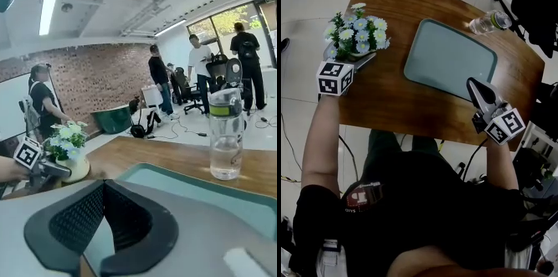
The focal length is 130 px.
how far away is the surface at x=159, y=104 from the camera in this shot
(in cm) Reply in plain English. About 414 centimeters from the camera.
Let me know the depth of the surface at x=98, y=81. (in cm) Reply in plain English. I'd estimate 305 centimeters.
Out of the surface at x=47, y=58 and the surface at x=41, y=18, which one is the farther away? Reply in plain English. Probably the surface at x=47, y=58.
